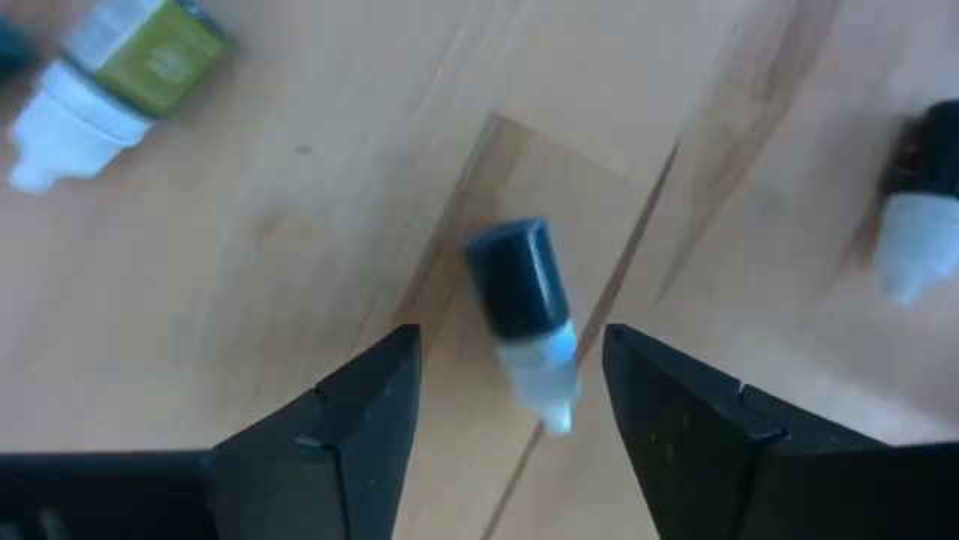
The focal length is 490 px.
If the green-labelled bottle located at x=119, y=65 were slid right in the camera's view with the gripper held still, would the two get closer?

yes

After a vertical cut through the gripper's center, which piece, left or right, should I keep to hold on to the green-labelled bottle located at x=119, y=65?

left

